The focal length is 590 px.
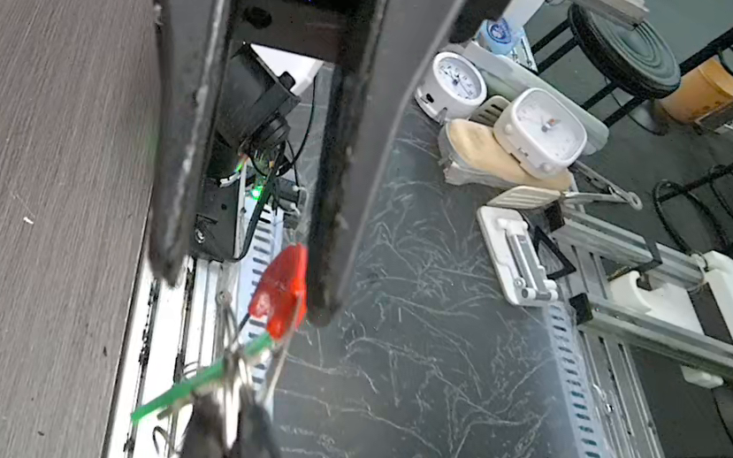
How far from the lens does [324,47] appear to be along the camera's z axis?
0.152 meters

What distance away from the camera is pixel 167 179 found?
0.293 ft

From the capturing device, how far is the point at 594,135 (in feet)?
2.694

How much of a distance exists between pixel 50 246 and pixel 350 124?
0.429m

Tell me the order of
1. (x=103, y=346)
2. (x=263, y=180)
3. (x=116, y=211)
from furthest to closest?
1. (x=263, y=180)
2. (x=116, y=211)
3. (x=103, y=346)

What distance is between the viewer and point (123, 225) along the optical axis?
49.3cm

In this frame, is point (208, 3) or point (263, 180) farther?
point (263, 180)

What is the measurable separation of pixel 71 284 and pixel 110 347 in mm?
56

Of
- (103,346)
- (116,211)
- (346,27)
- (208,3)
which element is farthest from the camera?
(116,211)

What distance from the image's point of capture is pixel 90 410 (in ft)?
1.394

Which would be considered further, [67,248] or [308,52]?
[67,248]

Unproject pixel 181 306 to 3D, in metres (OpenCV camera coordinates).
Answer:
(-0.156, 0.060, 0.496)

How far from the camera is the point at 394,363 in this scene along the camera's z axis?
602 mm

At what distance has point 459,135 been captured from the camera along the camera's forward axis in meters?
0.750

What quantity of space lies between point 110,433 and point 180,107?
0.403 metres

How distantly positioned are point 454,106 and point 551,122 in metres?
0.111

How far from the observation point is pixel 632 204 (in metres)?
0.894

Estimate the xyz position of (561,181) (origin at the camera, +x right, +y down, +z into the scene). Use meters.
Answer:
(0.228, -0.063, 0.810)

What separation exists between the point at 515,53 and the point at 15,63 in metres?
0.761

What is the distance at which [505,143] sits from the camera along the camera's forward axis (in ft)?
2.514

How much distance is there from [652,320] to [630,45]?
1.068m

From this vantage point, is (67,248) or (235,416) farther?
(67,248)

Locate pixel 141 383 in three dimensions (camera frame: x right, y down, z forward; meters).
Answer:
(-0.174, 0.110, 0.455)
